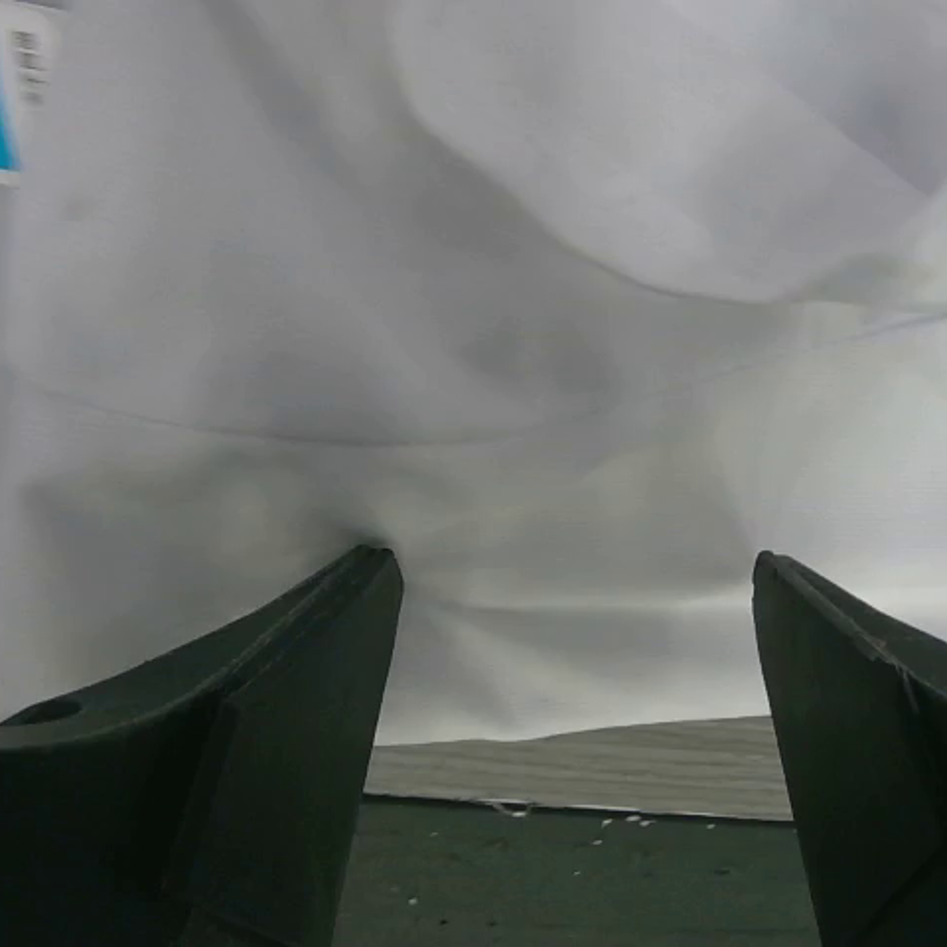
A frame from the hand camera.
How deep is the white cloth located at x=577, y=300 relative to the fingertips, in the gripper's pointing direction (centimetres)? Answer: ~3.3 cm
